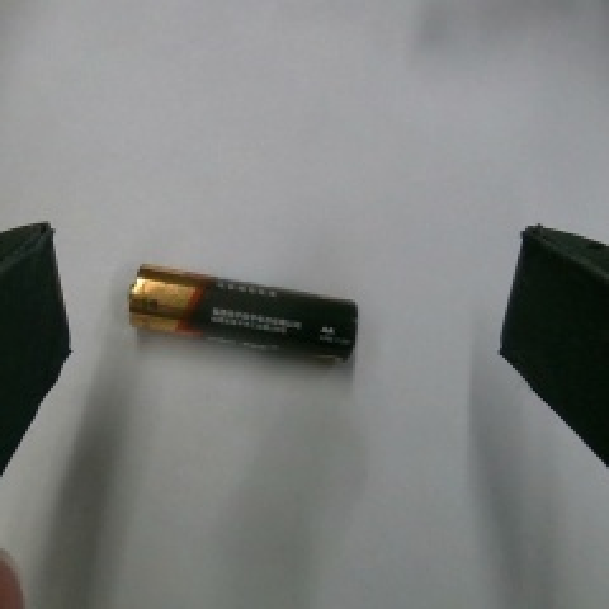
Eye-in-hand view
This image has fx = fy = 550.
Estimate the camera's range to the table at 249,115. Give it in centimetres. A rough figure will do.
Approximately 15 centimetres.
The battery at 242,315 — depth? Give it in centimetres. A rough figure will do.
Roughly 12 centimetres from the viewpoint.
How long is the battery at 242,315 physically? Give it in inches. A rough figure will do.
That's around 2 inches.
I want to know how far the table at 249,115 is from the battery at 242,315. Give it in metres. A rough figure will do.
0.06 metres
